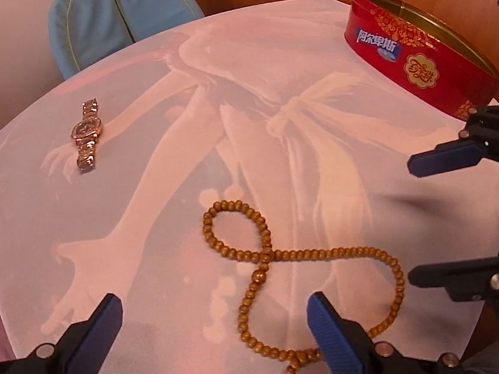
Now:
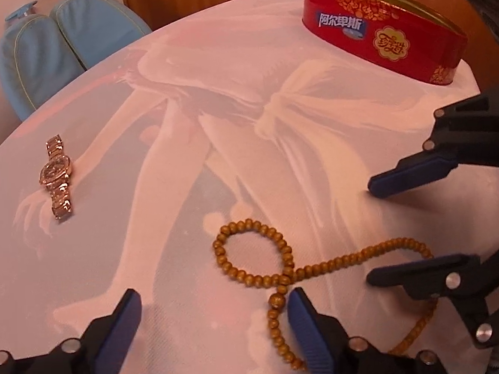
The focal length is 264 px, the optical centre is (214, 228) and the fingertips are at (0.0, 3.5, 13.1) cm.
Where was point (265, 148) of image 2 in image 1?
[270, 143]
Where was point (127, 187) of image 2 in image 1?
[144, 154]
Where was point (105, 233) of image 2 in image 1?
[117, 189]
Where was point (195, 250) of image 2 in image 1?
[187, 217]
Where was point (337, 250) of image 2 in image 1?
[309, 244]
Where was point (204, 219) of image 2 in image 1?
[201, 193]
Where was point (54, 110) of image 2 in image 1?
[96, 76]
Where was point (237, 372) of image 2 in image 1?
[196, 324]
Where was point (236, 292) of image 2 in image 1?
[211, 257]
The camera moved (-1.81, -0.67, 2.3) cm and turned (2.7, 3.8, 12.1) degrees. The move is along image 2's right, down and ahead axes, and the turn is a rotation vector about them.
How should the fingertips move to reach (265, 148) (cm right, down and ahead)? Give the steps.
Match in image 1: (270, 143)
Lens distortion: small
With the camera's turn undone = (270, 143) rotated by (-2.7, -3.8, -12.1) degrees = (234, 149)
Shift in x = 234 − 265 = -31 px
Pixels from centre = 234 − 214 = 20 px
Depth = (focal length × move right − pixels from centre × move ahead) / shift = (264 × (-1.81) − 20 × 2.3) / (-31) = (-477.84 − 46) / (-31) = -523.84 / (-31) = 16.9 cm
Right of the camera ≈ 3.4 cm
Down from the camera ≈ -5.4 cm
Offset = (right, down, depth) − fingertips = (3.4, -5.4, 16.9) − (0.0, 3.5, 13.1) = (3.4, -8.9, 3.8) cm
Would the fingertips close on that exact spot? no
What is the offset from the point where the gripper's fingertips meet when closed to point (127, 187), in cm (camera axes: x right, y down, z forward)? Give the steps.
Match in image 1: (144, 154)
Lens distortion: small
With the camera's turn undone = (144, 154) rotated by (-2.7, -3.8, -12.1) degrees = (113, 184)
Shift in x = 113 − 127 = -14 px
Pixels from centre = 113 − 214 = -101 px
Depth = (focal length × move right − pixels from centre × move ahead) / shift = (264 × (-1.81) − (-101) × 2.3) / (-14) = (-477.84 − (-232.3)) / (-14) = -245.54 / (-14) = 17.5 cm
Right of the camera ≈ -6.1 cm
Down from the camera ≈ -2.8 cm
Offset = (right, down, depth) − fingertips = (-6.1, -2.8, 17.5) − (0.0, 3.5, 13.1) = (-6.1, -6.3, 4.4) cm
Would the fingertips close on that exact spot? no
